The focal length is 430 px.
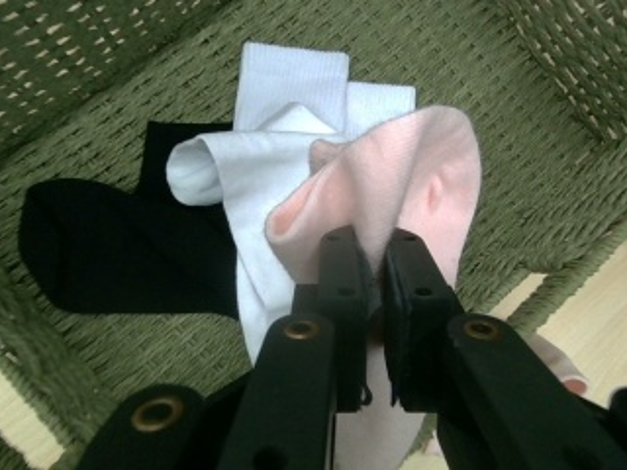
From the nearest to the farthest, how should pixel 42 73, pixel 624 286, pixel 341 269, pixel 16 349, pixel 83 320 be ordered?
pixel 341 269, pixel 16 349, pixel 42 73, pixel 83 320, pixel 624 286

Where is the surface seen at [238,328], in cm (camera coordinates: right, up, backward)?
(-4.7, -5.9, -27.0)

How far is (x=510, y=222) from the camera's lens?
299 millimetres

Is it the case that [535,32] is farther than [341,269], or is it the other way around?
[535,32]

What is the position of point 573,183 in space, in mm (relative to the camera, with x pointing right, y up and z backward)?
(180, 36, -287)

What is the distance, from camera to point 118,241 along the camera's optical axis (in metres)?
0.247

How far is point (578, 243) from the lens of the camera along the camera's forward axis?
0.198m

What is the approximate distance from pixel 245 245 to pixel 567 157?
245 millimetres

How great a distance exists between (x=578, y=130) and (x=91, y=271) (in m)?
0.348

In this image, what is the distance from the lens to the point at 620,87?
0.269 metres

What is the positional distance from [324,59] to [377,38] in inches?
1.94

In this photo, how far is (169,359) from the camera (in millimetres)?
263

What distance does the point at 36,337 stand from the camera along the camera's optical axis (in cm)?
22.6

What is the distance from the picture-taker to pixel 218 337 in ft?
0.878

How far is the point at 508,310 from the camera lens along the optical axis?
0.300m

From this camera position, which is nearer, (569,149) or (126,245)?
(126,245)

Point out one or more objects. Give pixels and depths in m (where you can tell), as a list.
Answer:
- pink sock [402,196]
- black sock [96,251]: 0.249 m
- folded white sock [255,167]: 0.229 m

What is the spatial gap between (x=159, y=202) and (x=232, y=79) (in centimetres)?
9.4
